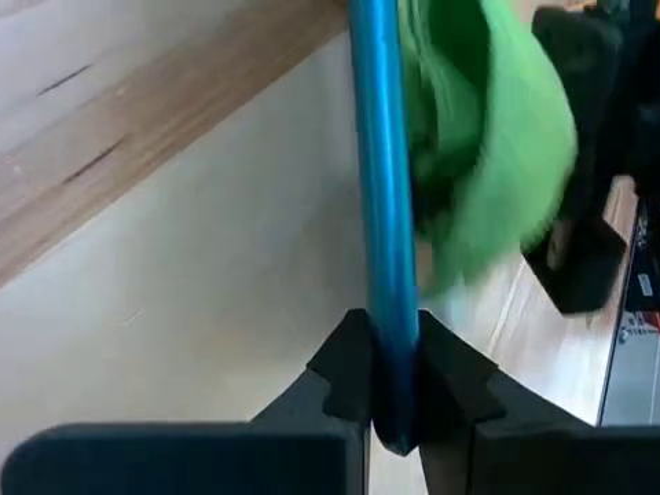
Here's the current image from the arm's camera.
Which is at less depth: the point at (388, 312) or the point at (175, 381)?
The point at (388, 312).
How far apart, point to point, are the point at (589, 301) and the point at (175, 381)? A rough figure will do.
7 inches.
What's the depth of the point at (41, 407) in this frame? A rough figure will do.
5 inches.
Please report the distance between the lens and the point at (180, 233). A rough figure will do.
6 inches.
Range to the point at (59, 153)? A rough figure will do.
5 inches.
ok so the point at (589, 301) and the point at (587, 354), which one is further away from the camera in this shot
The point at (587, 354).
